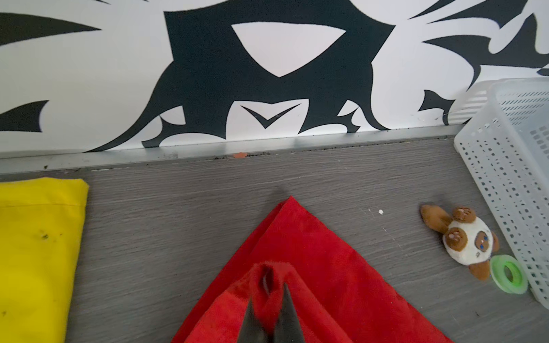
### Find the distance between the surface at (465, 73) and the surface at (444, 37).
around 0.109 meters

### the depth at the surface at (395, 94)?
around 0.363 meters

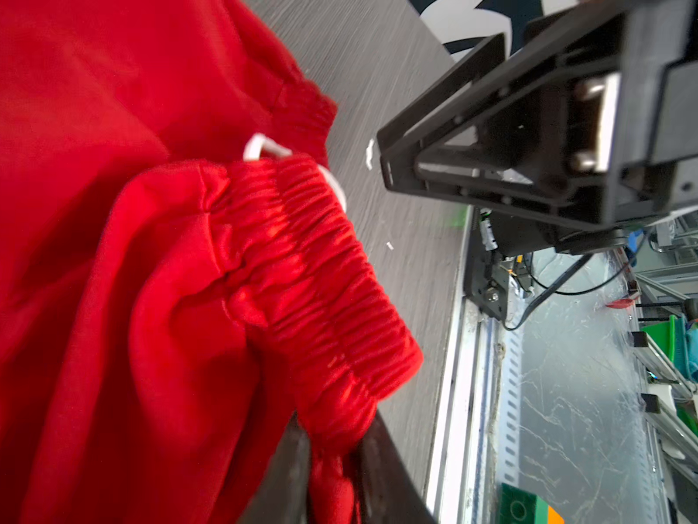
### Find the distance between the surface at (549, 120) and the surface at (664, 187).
around 0.038 meters

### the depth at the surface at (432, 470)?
around 0.260 meters

